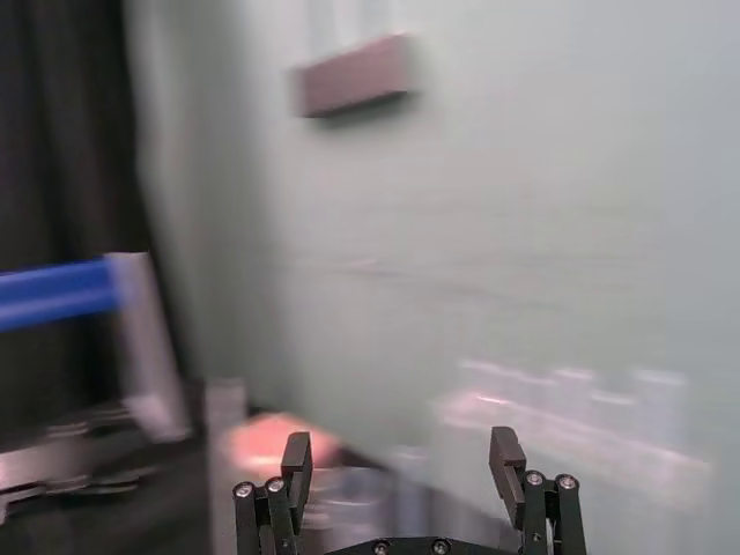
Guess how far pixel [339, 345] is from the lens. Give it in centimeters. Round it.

103 centimeters.

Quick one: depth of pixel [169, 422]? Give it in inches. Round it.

26 inches.

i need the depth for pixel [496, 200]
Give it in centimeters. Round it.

68 centimeters.

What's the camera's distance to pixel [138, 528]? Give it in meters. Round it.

0.50 meters.

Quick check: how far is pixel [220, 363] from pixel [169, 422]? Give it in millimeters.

841 millimeters.

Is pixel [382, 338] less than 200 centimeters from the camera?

Yes.

